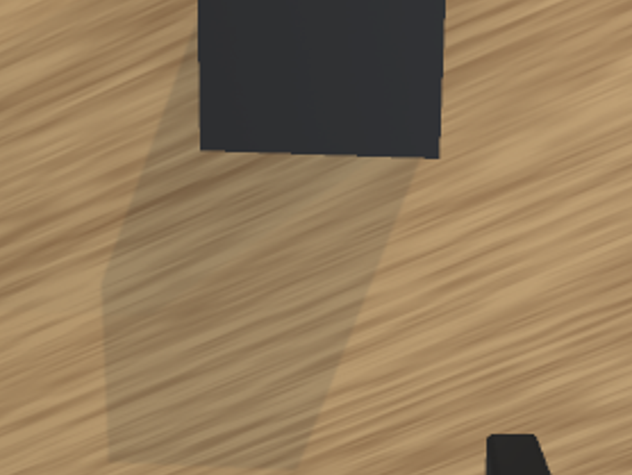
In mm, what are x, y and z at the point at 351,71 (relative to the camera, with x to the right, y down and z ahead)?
(7, -31, 206)

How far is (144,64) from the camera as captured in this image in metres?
0.26

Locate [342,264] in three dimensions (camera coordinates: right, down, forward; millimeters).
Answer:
(6, 7, 267)

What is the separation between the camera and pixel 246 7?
20.5 cm

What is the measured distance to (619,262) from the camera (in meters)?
0.26

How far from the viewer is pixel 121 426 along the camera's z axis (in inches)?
11.26

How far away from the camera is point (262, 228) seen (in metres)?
0.27

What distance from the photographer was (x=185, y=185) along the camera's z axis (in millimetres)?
265

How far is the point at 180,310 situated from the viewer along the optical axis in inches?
10.82

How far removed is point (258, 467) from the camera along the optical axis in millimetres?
286
